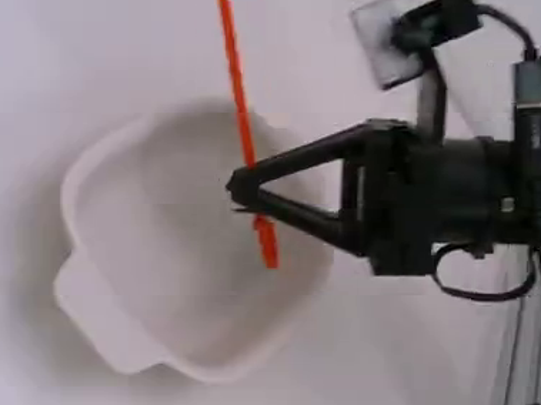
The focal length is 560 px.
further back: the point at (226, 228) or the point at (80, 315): the point at (226, 228)
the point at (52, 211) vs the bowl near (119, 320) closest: the bowl near (119, 320)
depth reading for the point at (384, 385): 43.9 cm
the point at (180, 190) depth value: 37.6 cm
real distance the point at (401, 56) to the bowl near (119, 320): 18.1 cm
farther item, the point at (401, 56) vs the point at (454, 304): the point at (454, 304)
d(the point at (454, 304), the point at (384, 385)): 18.8 cm
